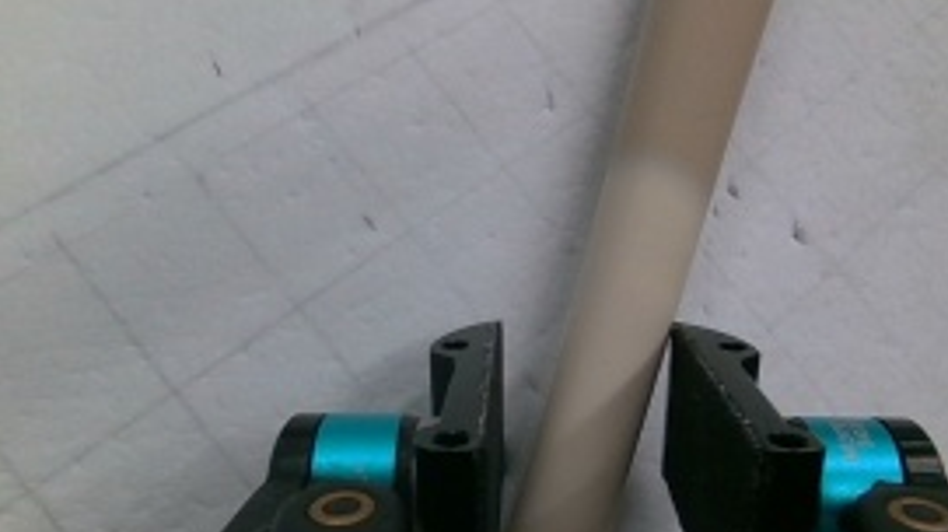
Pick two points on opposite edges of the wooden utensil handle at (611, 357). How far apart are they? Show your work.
Real size: about 1.2 cm
Edge pixels: (563, 343), (657, 372)
Apparent size = sqrt((657 - 563)^2 + (372 - 343)^2) = 98 px
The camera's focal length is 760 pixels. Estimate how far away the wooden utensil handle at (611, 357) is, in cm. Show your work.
Distance from the camera = focal length * real size / apparent size = 760 * 1.2 / 98 = 9.3 cm
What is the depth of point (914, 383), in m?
0.133
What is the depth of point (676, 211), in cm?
9.9
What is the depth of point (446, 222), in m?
0.115
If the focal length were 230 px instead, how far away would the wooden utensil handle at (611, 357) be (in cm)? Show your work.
Distance from the camera = focal length * real size / apparent size = 230 * 1.2 / 98 = 2.8 cm
